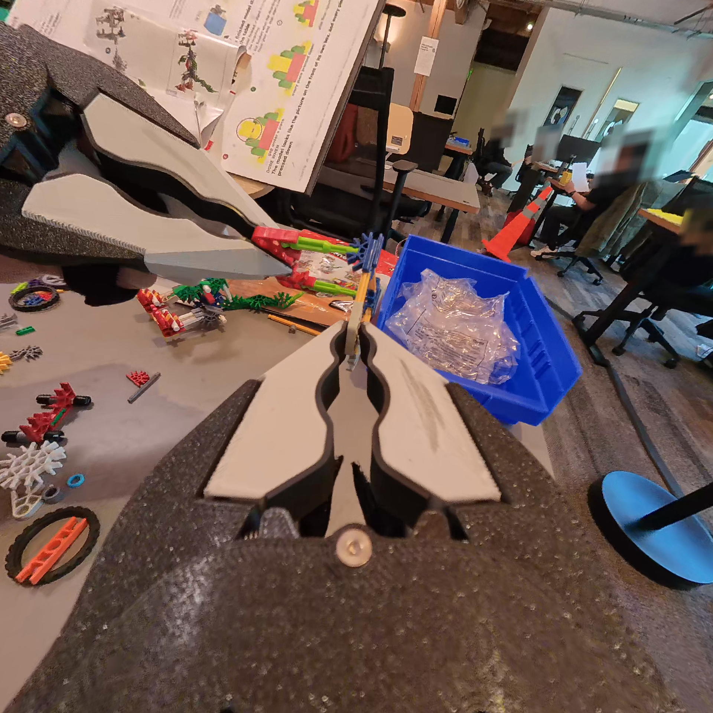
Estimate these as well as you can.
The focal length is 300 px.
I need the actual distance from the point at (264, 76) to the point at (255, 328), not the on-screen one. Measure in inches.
11.5
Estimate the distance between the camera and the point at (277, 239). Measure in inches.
5.5
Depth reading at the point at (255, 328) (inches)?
16.1
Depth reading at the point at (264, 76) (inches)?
13.5
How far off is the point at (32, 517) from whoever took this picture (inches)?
8.2
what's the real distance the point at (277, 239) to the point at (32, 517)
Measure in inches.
10.3
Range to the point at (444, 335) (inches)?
15.7
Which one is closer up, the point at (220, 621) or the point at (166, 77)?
point at (220, 621)
